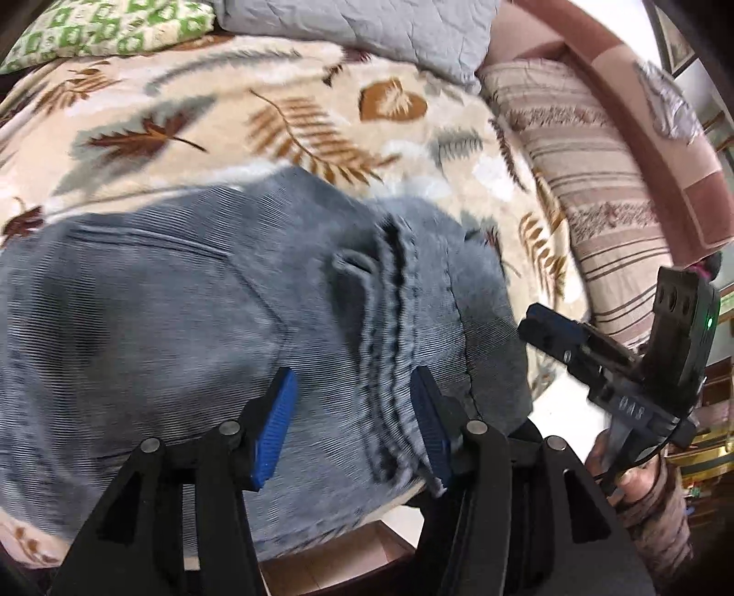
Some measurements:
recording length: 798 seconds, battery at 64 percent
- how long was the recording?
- 798 seconds
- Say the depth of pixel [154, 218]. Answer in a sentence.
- Along the camera's viewing axis, pixel [154, 218] is 0.114 m out.
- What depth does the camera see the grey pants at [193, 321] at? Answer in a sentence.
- The camera sees the grey pants at [193, 321] at a depth of 0.125 m.
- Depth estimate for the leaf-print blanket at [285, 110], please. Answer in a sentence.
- The leaf-print blanket at [285, 110] has a depth from the camera of 0.244 m.
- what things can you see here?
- grey denim garment, leaf-print cover, grey quilted bedding, green and white patterned fabric, striped cushion, black grippers, a hand
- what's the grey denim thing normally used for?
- it's clothing, so it's normally for wearing.
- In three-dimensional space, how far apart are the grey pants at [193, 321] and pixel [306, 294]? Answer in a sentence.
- As the crow flies, the grey pants at [193, 321] to pixel [306, 294] is 0.066 m.
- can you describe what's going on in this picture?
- a grey denim garment is laid out on a bed with a cream, leaf-print cover, with two black gripper fingers reaching in from the bottom. on the right, a hand is holding another black gripper-like device near the edge of the bed. there's also some quilted bedding at the top and a striped, pinkish piece of furniture in the background.
